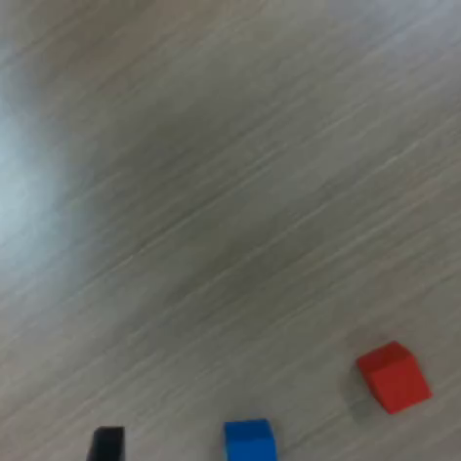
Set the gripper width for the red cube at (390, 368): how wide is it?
28 millimetres
